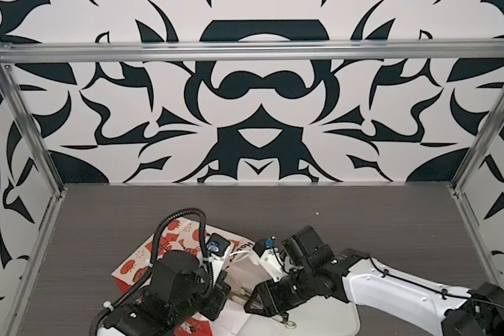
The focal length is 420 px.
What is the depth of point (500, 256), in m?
1.094
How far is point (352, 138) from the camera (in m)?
1.175
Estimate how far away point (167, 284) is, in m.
0.600
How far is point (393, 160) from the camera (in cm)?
121.1
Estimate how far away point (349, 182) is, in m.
1.274
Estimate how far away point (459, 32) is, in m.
0.943
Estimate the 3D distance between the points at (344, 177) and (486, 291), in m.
0.788
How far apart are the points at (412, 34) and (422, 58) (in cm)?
6.8
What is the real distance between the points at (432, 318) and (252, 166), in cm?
78.8
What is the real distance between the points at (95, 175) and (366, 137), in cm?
77.8
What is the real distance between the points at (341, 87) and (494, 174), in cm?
47.6
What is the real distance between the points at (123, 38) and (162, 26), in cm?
9.8
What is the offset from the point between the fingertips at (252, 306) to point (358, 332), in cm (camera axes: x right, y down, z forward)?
23.5, 6.6, 5.2
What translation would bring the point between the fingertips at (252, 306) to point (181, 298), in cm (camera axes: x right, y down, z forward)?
-11.1, -5.7, -24.6
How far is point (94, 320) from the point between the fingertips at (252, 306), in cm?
37.3
